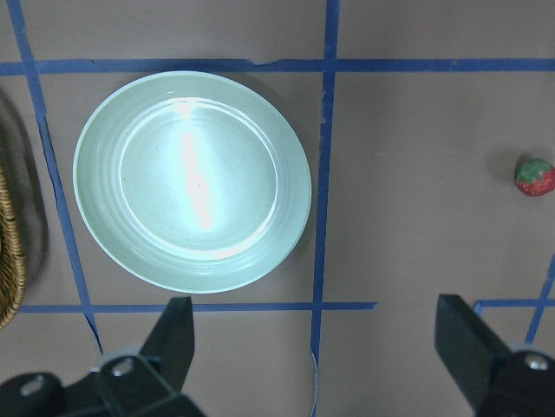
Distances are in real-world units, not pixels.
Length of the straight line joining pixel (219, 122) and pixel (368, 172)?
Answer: Around 13.6 centimeters.
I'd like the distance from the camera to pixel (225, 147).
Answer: Around 34.3 centimeters.
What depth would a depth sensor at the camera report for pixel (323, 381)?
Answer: Around 46.7 centimeters.
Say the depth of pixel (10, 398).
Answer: Around 8.8 centimeters.
